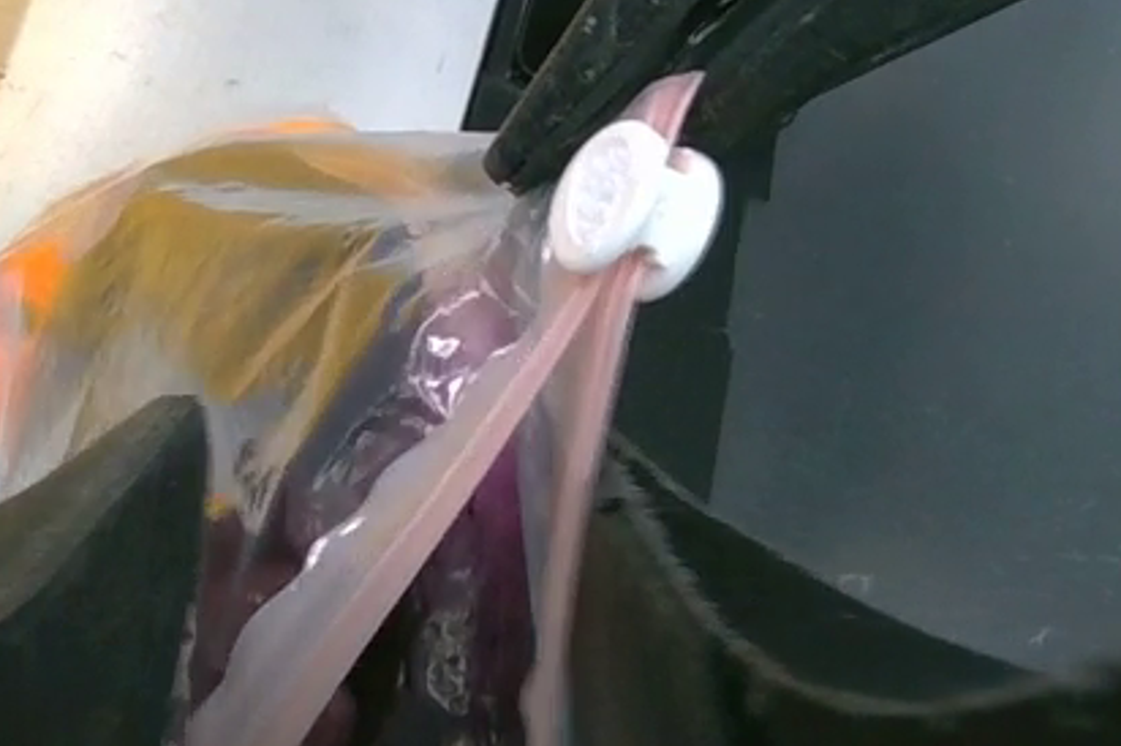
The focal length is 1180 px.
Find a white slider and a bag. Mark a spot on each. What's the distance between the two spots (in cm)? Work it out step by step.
White slider: pixel (640, 191), depth ≈ 11.1 cm
Bag: pixel (306, 276), depth ≈ 16.6 cm
Offset across the image ≈ 3.7 cm
Depth offset = 16.6 − 11.1 = 5.5 cm
Straight-line distance = √(offset across the image² + depth offset²) = √(3.7² + 5.5²) = 6.6 cm
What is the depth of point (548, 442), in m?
0.12
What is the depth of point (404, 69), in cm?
49.2
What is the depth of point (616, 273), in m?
0.11
